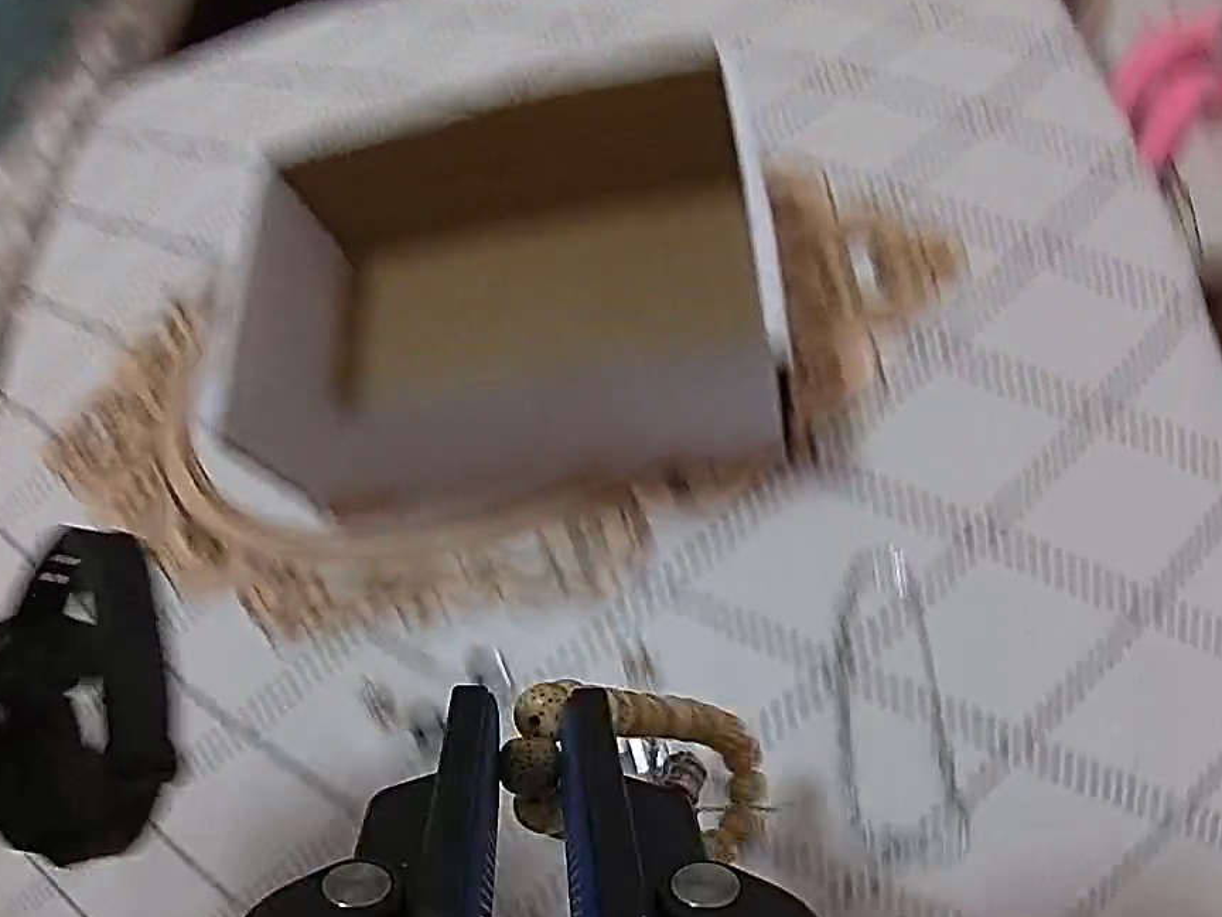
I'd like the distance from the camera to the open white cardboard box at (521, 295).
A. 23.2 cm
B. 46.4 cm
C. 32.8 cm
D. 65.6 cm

C.

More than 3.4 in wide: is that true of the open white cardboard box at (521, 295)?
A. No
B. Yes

B.

